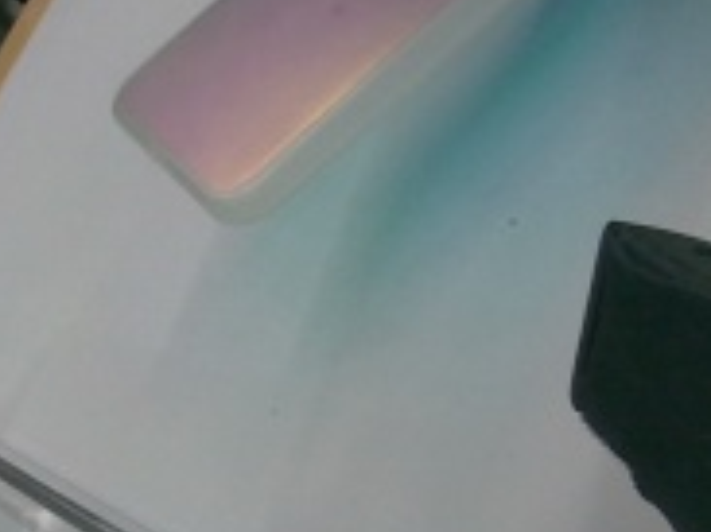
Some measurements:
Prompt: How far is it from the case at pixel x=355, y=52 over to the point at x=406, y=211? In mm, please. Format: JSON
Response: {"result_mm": 65}

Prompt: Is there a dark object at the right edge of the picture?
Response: Yes, a dark object comes in from the right edge.

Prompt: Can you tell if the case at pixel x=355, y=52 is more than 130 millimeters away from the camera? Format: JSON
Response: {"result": true}

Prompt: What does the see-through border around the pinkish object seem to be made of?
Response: It seems to be made of clear, soft plastic.

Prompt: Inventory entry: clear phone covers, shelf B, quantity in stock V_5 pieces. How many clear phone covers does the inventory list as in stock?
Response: V_5 pieces

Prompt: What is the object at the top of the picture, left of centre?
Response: It looks like a phone with a shiny back in a protective cover.

